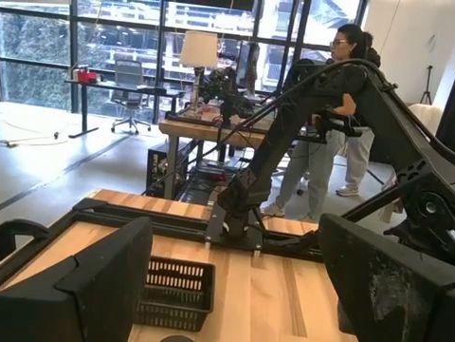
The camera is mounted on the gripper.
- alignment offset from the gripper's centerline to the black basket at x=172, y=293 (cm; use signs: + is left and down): 8, 31
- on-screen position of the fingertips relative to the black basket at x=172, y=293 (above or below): above
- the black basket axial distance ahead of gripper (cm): 32
